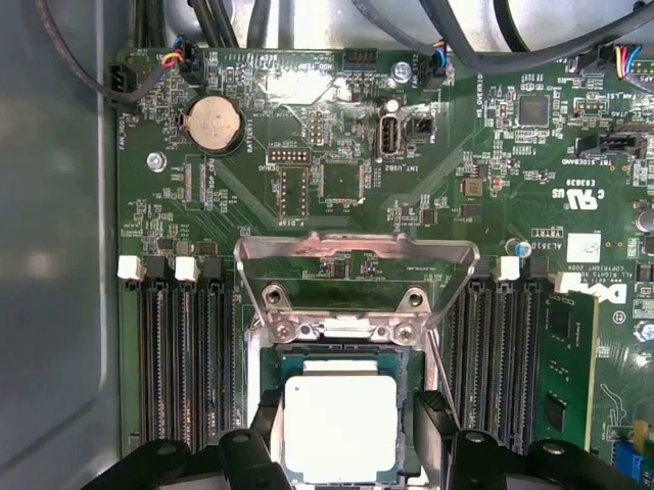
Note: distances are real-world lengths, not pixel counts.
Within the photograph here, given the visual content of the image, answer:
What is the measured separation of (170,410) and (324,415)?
65 millimetres

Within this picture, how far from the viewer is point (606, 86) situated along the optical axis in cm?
15.7

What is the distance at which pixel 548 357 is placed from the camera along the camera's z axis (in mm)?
153

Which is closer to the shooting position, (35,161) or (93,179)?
(35,161)

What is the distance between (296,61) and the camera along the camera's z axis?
0.518 feet

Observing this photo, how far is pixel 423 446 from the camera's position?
13.0cm

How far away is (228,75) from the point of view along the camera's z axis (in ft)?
0.519

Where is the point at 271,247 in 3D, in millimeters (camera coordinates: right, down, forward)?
(-21, -1, 160)

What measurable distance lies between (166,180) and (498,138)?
0.436 feet

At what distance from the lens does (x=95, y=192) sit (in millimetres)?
152

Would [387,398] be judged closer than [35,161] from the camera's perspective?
No

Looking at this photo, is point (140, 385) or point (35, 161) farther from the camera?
point (140, 385)

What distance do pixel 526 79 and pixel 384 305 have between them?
0.106 meters

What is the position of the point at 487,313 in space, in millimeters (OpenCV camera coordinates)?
(65, 25, 160)

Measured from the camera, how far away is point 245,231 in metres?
0.163

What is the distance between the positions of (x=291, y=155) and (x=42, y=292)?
0.097 meters

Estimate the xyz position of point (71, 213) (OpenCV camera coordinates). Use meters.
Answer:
(-0.088, -0.013, 0.138)

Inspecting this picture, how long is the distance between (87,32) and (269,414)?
147 millimetres

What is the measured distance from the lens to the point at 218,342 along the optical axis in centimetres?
16.3

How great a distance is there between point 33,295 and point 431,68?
0.151 m

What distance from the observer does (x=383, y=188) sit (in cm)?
16.1
